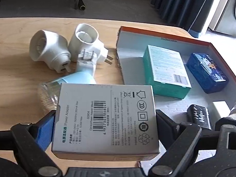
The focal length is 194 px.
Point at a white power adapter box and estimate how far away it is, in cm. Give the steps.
Position in the image: (107, 118)
Edges: (55, 121), (157, 123)
Span in pixels = √((157 - 55)² + (123 - 121)²) = 102 px
Physical span ≈ 6.7 cm
Depth = focal length · physical span / span in pixels = 194 · 6.7 / 102 = 12.7 cm
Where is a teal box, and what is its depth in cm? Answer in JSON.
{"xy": [168, 71], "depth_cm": 29.8}
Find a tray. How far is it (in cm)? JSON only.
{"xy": [133, 53], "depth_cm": 36.7}
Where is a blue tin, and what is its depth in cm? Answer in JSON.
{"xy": [207, 71], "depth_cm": 32.2}
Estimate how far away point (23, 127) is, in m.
0.09
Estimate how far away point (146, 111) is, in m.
0.13
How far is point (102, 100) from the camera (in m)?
0.13
